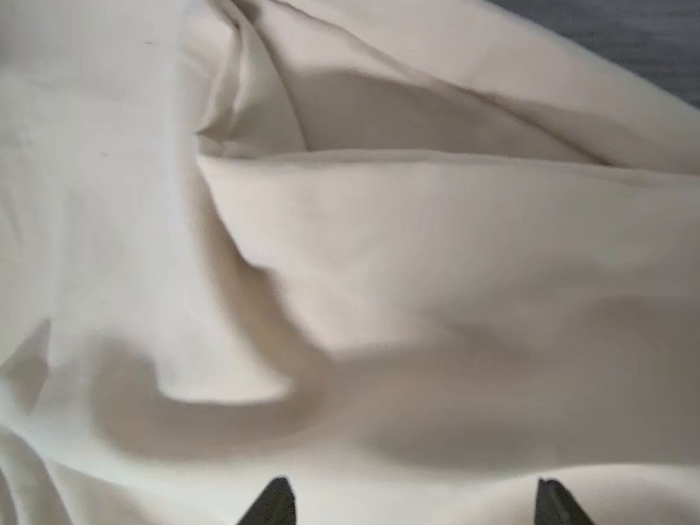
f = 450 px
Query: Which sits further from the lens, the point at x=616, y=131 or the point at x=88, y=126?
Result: point at x=88, y=126
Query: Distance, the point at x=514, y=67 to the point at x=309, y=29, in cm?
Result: 6.9
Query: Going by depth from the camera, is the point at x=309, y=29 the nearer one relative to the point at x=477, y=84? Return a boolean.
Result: False
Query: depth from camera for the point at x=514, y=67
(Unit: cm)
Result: 11.8
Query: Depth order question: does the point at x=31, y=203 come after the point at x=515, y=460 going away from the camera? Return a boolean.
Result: True
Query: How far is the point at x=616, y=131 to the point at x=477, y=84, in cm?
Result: 4.0
